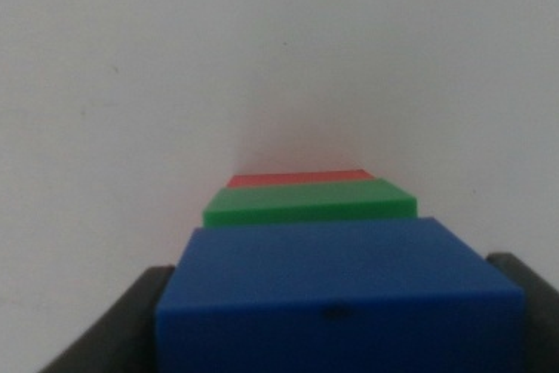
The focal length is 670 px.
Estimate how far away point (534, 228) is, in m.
0.259
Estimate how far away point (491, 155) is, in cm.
25.7
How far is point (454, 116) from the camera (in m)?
0.256
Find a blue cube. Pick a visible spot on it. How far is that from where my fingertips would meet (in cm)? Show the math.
Where the fingertips would meet: pixel (345, 307), depth ≈ 11.9 cm
Blue cube: pixel (349, 314), depth ≈ 9.8 cm
Ahead = object depth - fingertip depth = 9.8 - 11.9 = -2.1 cm
Right of the fingertips ≈ 0.0 cm
Down from the fingertips ≈ -0.4 cm
Straight-line distance = √(ahead² + right² + down²) = √((-2.1)² + 0.0² + (-0.4)²) = 2.1 cm
